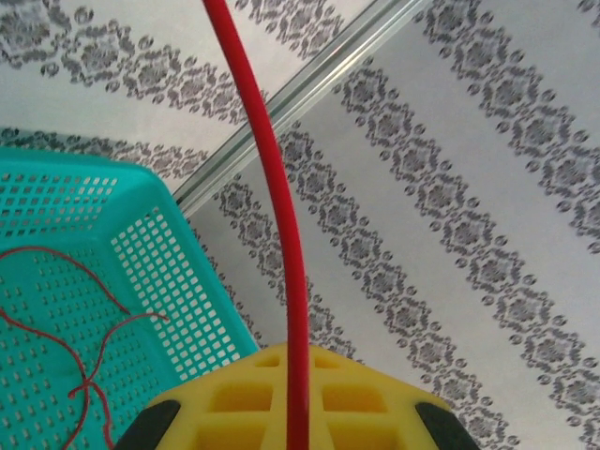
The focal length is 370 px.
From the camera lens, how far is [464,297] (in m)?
0.497

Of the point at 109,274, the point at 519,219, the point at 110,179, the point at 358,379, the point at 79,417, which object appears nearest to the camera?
the point at 358,379

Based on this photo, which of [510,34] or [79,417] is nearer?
[79,417]

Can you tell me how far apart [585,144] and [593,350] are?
24.8cm

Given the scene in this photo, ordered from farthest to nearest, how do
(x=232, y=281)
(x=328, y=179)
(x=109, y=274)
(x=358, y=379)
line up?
(x=232, y=281) → (x=328, y=179) → (x=109, y=274) → (x=358, y=379)

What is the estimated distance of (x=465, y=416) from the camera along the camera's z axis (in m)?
0.516

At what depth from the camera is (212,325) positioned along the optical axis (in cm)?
40.5

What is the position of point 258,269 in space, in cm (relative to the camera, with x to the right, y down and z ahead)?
(-6.0, 7.0, 62.3)

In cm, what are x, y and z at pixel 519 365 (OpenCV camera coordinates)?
(29.8, 18.0, 48.0)

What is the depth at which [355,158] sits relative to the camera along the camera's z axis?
20.95 inches

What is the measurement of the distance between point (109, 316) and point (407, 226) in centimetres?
39.2

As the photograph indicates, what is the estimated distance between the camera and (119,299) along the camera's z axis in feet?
1.388

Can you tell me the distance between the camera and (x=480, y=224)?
1.567 ft

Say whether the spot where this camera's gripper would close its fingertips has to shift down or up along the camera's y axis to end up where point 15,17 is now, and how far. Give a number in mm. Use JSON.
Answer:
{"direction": "up", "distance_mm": 176}

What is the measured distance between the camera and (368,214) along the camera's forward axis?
1.758ft

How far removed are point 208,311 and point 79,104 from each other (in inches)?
9.57

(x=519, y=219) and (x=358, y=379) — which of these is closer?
(x=358, y=379)

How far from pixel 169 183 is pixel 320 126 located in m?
0.256

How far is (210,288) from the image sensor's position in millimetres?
408

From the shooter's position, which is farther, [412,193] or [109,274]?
[412,193]

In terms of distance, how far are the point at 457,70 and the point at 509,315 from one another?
0.322 m

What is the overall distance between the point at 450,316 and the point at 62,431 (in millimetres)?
461

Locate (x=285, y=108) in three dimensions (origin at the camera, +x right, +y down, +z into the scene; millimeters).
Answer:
(-12, -175, 538)

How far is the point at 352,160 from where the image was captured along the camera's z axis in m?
0.535

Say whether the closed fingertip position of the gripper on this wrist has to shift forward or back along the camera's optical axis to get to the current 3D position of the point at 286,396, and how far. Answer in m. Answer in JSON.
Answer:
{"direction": "back", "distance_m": 0.030}

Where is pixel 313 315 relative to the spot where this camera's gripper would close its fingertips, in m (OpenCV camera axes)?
(0.031, 0.106, 0.499)

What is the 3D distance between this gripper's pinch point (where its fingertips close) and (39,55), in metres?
0.316
